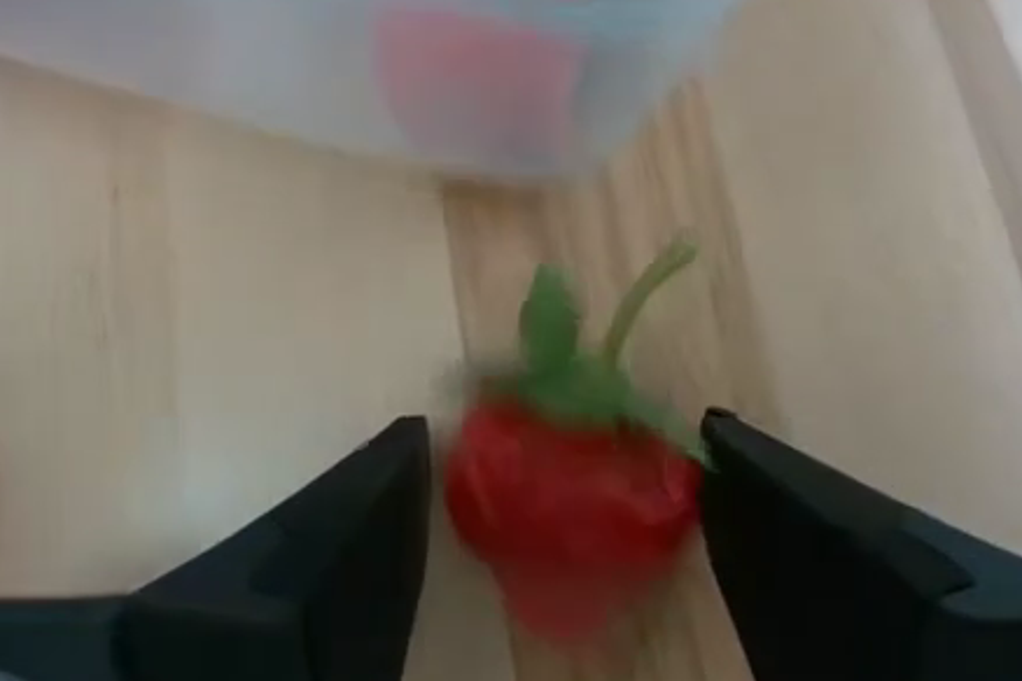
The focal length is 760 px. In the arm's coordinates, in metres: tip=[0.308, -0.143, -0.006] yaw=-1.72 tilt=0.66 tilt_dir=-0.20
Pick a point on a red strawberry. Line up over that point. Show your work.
Red strawberry: at (570, 493)
Where the gripper would land: (558, 450)
Offset right in the picture ≈ 0.000 m
Offset up in the picture ≈ -0.007 m
Picture right, in the arm's axes = (cos(yaw), sin(yaw)) = (cos(-1.72), sin(-1.72)) = (-0.149, -0.989)
Picture up, in the arm's axes = (-sin(yaw), cos(yaw)) = (0.989, -0.149)
Move = offset right * picture right + offset up * picture up = 0.000 * (-0.149, -0.989) + (-0.007) * (0.989, -0.149) = (-0.007, 0.001) m
Goal = tip + move = (0.308, -0.143) + (-0.007, 0.001) = (0.301, -0.142) m
Length of the move = sqrt((-0.007)^2 + 0.001^2) = 0.007 m
Lined up already (within 0.02 m)? 0.007 < 0.02, so yes
